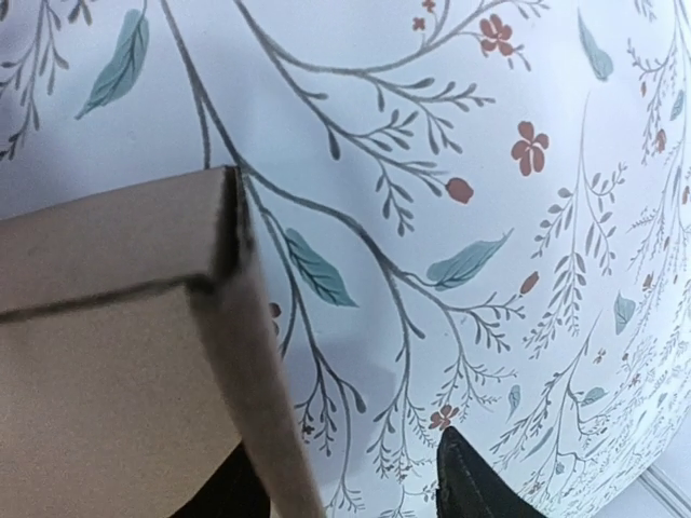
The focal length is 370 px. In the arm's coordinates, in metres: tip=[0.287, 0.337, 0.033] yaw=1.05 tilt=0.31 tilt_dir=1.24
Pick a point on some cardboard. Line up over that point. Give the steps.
Cardboard: pixel (140, 364)
Spot straight below the gripper: (330, 398)
Offset right in the image ≈ -0.054 m
Offset up in the image ≈ 0.026 m
Image right, in the arm's axes = (cos(yaw), sin(yaw)) = (cos(1.05), sin(1.05)) = (0.498, 0.867)
Image up, in the arm's axes = (-sin(yaw), cos(yaw)) = (-0.867, 0.498)
Move = offset right · image right + offset up · image up = -0.054 · (0.498, 0.867) + 0.026 · (-0.867, 0.498) = (-0.049, -0.034) m
New position = tip + move = (0.287, 0.337) + (-0.049, -0.034) = (0.238, 0.303) m
Length of the move = √((-0.049)² + (-0.034)²) = 0.060 m
Lined up to begin with (within 0.02 m)? 0.060 ≥ 0.02, so no
